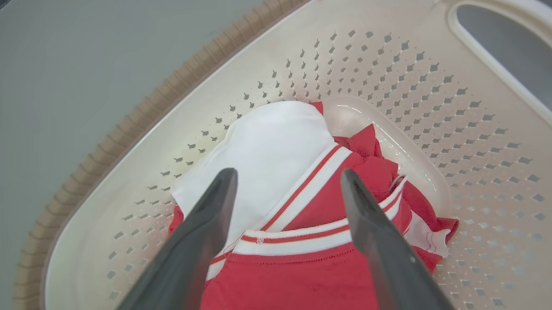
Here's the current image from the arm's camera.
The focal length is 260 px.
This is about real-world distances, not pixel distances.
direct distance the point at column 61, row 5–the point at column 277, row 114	31.4 centimetres
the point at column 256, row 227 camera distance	19.7 centimetres
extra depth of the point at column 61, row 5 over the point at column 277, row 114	10.4 centimetres
